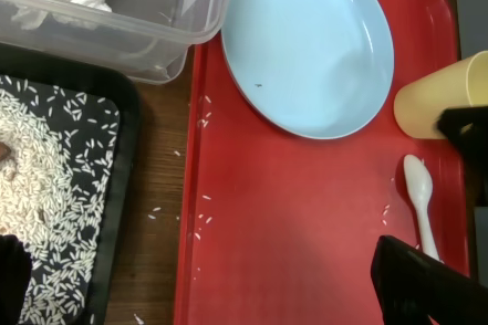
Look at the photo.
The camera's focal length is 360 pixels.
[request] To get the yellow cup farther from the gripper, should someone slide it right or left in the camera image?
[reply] right
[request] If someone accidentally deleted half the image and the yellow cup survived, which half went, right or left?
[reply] left
